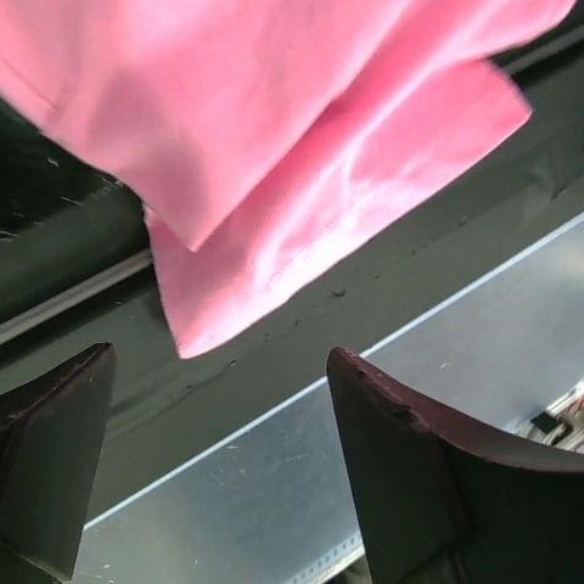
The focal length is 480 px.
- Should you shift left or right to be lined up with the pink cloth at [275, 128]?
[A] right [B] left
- [A]
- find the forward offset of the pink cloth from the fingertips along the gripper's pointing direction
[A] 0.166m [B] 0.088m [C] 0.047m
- [C]
